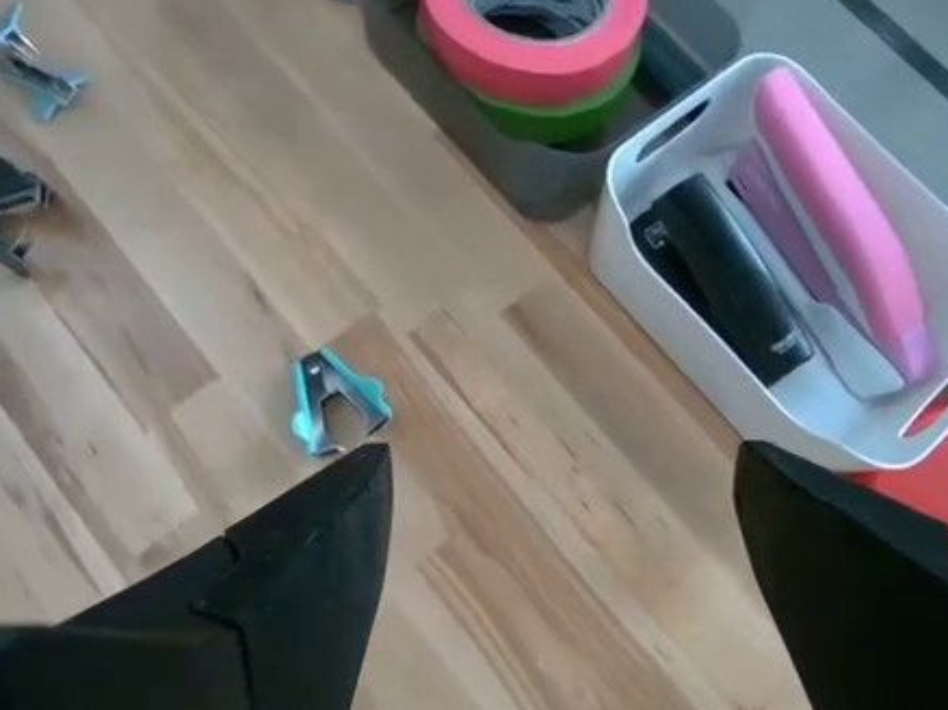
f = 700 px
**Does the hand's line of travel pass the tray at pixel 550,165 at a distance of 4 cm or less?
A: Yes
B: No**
A

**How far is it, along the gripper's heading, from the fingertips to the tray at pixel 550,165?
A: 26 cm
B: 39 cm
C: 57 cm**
A

